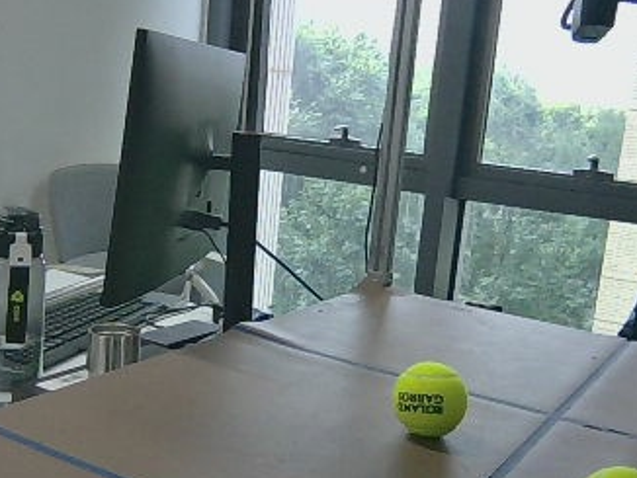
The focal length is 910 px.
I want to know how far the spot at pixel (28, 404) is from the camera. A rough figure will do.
80 cm
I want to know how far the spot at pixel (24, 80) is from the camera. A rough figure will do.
235 cm
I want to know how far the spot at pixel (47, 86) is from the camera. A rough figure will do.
243 cm
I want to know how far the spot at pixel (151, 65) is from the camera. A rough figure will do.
102 cm
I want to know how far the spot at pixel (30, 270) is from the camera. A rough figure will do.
100 cm
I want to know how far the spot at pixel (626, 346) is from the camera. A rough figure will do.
122 cm
